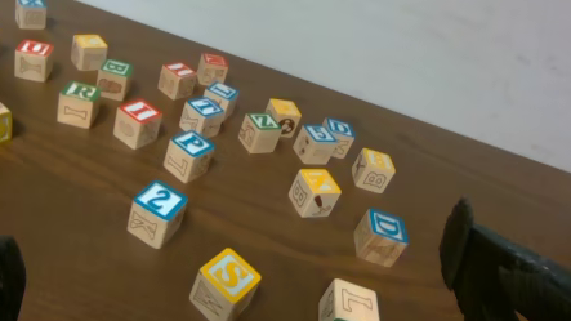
| the butterfly block at (313, 191) left-right offset from the jaws | right by 3 in |
| the cube at (159, 205) offset left or right of the gripper | left by 2 in |
| remaining TCP advance to the cube at (159, 205) | 6 in |
